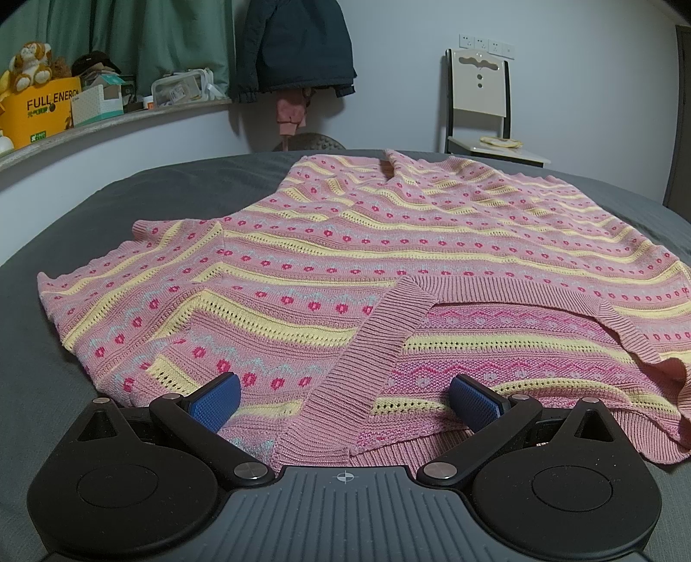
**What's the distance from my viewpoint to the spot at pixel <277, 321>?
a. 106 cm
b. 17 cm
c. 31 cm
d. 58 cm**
b.

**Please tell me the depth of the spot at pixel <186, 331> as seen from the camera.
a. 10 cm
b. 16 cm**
b.

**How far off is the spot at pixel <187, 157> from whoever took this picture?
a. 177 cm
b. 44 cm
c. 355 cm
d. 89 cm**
d.

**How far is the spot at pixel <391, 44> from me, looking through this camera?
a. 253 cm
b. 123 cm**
b.

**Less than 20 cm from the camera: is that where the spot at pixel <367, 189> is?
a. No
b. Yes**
a.

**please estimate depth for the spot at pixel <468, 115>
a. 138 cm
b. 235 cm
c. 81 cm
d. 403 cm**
a.

